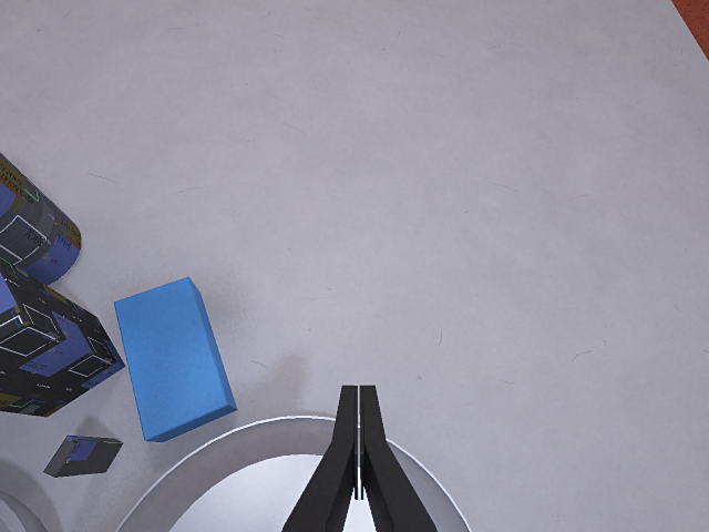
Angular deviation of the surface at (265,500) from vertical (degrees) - 90 deg
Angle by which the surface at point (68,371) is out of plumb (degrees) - 0 deg
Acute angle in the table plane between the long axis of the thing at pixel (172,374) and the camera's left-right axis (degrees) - 66 deg
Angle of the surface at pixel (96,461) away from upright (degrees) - 0 deg
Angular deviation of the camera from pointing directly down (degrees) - 26 deg
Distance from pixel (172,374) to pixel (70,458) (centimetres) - 5.9 cm
